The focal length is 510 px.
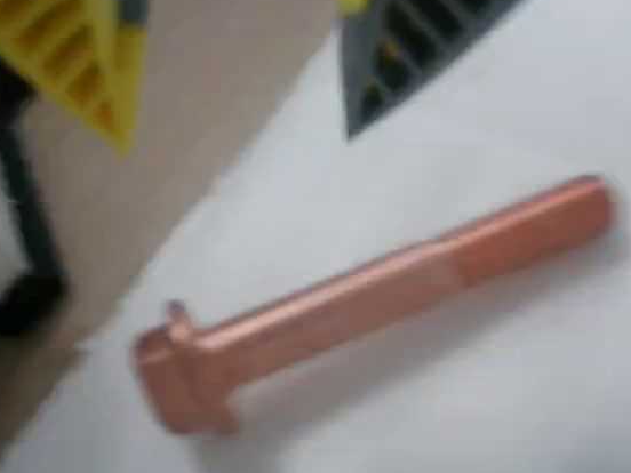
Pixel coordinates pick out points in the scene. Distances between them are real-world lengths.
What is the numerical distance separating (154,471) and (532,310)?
17.1 cm

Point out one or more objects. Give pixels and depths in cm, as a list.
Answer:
- copper bolt [376, 296]: 17.8 cm

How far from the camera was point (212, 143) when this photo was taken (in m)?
0.173

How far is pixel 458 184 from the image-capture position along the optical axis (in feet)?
0.625

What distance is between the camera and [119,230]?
18.0cm

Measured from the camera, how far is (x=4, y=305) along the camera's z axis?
18.5 cm

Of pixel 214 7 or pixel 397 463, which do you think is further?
pixel 397 463

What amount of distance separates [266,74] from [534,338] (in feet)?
0.472

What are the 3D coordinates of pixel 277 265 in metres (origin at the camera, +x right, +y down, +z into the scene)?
(-0.014, 0.011, 0.193)

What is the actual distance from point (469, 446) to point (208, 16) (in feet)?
0.613

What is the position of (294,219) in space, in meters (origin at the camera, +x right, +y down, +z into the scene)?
(-0.008, -0.006, 0.187)

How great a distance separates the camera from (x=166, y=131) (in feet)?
0.559

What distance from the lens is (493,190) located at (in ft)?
0.634

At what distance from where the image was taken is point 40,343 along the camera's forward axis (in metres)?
0.194

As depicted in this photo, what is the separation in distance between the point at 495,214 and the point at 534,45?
0.059m

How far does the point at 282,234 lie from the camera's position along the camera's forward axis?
189 millimetres
